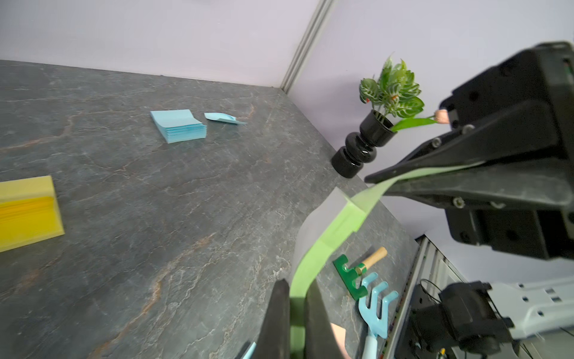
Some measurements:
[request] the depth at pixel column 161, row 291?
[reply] 24.2 cm.
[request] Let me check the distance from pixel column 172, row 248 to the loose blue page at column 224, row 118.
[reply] 30.6 cm.
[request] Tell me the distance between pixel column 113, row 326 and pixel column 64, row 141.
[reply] 25.6 cm.
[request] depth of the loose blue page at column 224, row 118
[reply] 48.5 cm.
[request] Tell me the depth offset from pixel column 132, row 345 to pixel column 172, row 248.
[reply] 7.0 cm.
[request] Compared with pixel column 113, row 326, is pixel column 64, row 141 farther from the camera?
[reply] Yes.
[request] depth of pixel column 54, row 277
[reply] 20.9 cm.
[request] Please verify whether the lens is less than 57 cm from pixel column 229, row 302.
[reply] Yes.
